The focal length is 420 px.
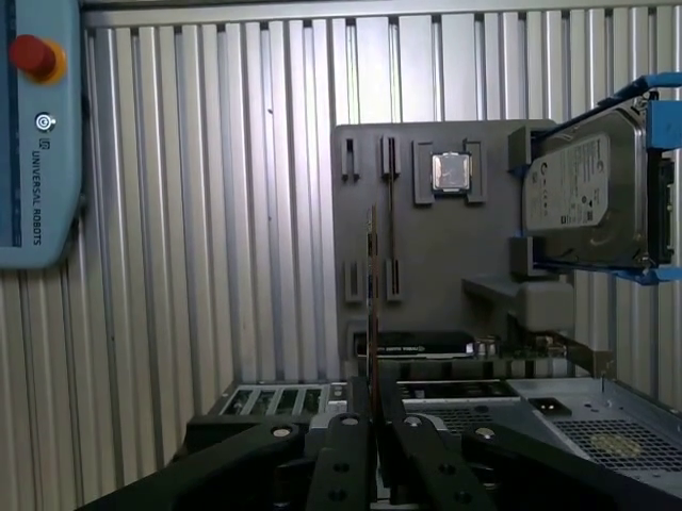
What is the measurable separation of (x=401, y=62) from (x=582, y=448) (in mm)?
346

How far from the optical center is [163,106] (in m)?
0.39

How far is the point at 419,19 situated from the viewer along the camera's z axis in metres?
0.38

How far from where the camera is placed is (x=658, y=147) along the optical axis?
9.03 inches

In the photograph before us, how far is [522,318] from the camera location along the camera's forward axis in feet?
0.84

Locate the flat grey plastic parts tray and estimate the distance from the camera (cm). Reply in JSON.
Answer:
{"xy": [438, 257], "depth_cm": 38.5}

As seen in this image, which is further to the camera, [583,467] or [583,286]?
[583,286]

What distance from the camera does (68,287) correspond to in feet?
1.30

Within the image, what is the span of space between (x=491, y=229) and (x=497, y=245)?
0.01 m

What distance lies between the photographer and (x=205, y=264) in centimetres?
39.2

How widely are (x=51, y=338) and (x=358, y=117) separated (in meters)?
0.36

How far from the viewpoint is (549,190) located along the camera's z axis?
1.085 feet

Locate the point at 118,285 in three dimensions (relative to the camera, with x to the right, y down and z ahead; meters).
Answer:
(-0.209, 0.024, 0.392)

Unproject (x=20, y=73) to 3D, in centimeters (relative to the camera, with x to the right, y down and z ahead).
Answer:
(-26.7, -15.6, 34.7)

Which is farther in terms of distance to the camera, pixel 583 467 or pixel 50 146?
pixel 50 146

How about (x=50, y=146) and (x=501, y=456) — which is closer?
(x=501, y=456)

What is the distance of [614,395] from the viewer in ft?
1.21

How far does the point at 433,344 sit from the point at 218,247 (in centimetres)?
21.2

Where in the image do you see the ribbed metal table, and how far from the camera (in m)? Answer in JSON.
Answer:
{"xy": [213, 265], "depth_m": 0.393}
